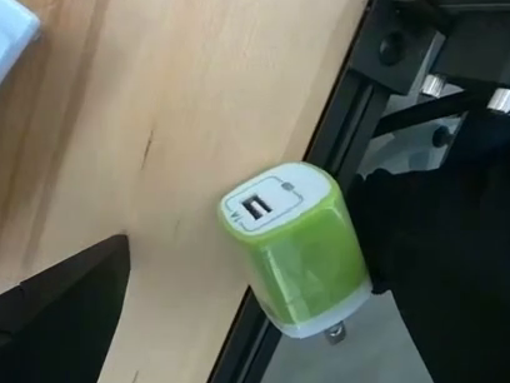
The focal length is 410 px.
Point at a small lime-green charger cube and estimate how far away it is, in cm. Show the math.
Pixel: (285, 217)
Edge pixels: (265, 171), (336, 325)
Apparent span = √((336 − 265)² + (325 − 171)²) = 170 px
Actual span ≈ 4.2 cm
Distance = focal length × actual span / apparent span = 410 × 4.2 / 170 = 10.1 cm
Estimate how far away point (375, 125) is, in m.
0.12
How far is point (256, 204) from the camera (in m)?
0.10
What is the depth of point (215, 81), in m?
0.10
